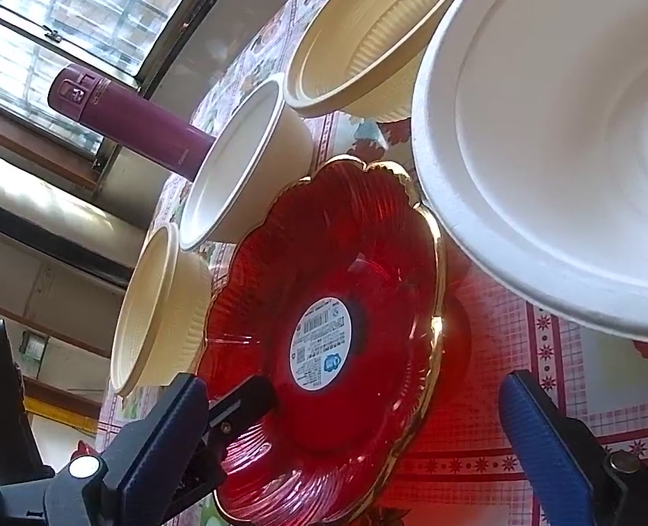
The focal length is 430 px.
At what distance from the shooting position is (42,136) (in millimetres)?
1847

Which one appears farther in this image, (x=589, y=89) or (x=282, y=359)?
(x=282, y=359)

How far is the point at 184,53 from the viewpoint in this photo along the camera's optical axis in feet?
4.394

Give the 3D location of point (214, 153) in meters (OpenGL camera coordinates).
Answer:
(-0.091, 0.090, -0.339)

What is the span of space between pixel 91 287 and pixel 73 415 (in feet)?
2.341

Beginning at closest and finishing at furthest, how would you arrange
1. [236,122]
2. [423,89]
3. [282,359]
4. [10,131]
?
[423,89] < [282,359] < [236,122] < [10,131]

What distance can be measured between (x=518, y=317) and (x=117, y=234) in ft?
6.858

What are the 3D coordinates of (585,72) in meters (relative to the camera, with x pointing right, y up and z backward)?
(0.103, 0.076, -0.135)

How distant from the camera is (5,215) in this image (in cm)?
157.7

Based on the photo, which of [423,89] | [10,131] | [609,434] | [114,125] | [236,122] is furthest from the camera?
[10,131]

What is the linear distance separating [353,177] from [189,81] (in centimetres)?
150.7

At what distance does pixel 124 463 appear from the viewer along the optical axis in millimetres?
74

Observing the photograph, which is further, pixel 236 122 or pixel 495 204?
pixel 236 122

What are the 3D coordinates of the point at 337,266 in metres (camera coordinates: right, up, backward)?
(0.007, -0.002, -0.208)

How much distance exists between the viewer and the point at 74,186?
6.480 ft

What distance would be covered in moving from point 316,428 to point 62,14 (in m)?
1.897

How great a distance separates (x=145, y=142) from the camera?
0.482 metres

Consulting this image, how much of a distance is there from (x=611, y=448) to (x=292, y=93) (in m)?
0.223

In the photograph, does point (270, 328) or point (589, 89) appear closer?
point (589, 89)

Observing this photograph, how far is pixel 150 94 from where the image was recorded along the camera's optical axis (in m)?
1.498

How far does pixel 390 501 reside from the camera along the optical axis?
0.447ft

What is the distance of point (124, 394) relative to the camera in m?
0.291

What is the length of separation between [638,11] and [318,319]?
0.202m
